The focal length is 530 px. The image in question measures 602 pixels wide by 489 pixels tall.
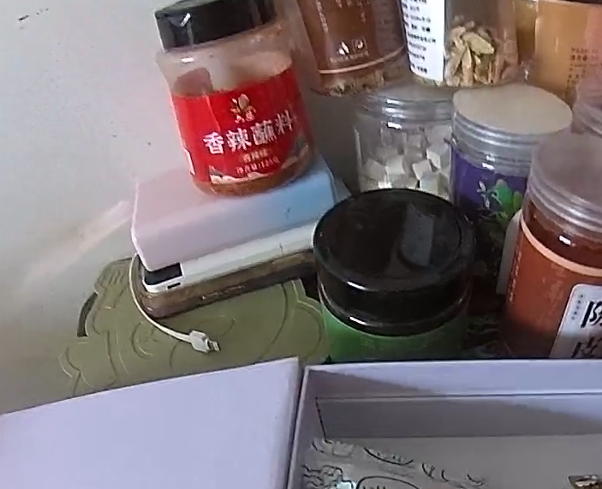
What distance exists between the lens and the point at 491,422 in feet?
0.716

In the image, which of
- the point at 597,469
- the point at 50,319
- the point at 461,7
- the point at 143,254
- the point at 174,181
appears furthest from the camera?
the point at 50,319

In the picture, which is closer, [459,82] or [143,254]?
[459,82]

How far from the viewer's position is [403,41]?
0.263m

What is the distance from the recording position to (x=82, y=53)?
0.280m

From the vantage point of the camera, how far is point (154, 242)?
0.295 meters

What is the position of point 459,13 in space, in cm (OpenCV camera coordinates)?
(7.4, -11.8, 23.6)

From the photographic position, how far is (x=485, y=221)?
25.0 centimetres

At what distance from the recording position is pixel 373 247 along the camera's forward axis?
228 millimetres

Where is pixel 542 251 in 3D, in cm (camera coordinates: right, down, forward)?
(9.7, 0.0, 19.9)

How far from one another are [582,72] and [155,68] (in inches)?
9.66

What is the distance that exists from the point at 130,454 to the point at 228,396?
2.08 inches

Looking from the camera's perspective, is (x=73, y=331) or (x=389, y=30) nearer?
(x=389, y=30)

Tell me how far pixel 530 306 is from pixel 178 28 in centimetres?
21.1

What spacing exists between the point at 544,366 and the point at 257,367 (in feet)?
0.390

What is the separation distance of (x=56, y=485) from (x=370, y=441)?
15.6cm

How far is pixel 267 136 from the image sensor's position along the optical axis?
0.268 meters

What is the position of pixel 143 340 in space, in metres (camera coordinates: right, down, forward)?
(-0.097, 0.056, 0.310)

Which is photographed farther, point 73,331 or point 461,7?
point 73,331

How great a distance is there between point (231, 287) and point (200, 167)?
0.255 feet

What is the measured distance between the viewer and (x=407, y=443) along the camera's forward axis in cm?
23.1

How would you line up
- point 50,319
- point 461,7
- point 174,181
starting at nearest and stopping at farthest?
1. point 461,7
2. point 174,181
3. point 50,319

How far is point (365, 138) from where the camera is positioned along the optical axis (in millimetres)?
304
